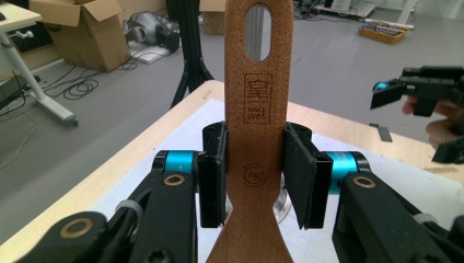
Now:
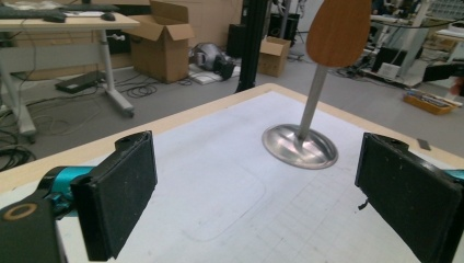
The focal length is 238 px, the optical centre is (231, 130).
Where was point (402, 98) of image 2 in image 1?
[357, 32]
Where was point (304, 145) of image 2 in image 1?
hidden
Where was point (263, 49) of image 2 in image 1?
[205, 8]
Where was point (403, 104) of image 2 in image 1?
[359, 39]
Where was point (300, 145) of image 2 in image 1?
hidden
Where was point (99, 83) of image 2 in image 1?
[25, 92]
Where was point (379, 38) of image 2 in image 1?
out of view
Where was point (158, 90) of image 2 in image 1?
[100, 83]
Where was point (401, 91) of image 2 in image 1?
[356, 24]
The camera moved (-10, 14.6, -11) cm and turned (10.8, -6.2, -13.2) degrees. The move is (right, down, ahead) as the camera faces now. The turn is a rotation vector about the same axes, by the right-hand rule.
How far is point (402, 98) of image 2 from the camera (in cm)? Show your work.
Match in image 1: (357, 32)
Lens distortion: small
With the camera's turn undone = (357, 32) rotated by (-10.8, 6.2, 13.2) degrees = (400, 110)
Disparity in y = 110 − 98 = 12 px
Pixels from centre = 110 − 130 = -20 px
Depth = (focal length × move down − pixels from centre × move ahead) ÷ disparity = (238 × 14.6 − (-20) × (-11)) ÷ 12 = (3474.8 − 220) ÷ 12 = 3254.8 ÷ 12 = 271.2 cm
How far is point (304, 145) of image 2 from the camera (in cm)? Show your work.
Match in image 1: hidden, so can't triangulate
Depth ≈ 46.1 cm
